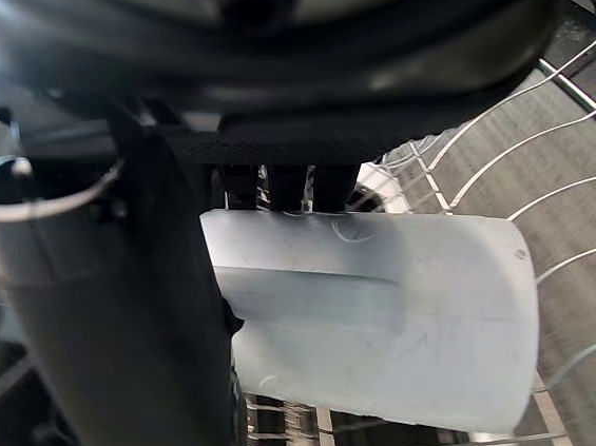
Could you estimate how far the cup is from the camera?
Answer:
9.5cm
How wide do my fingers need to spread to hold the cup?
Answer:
8.1cm
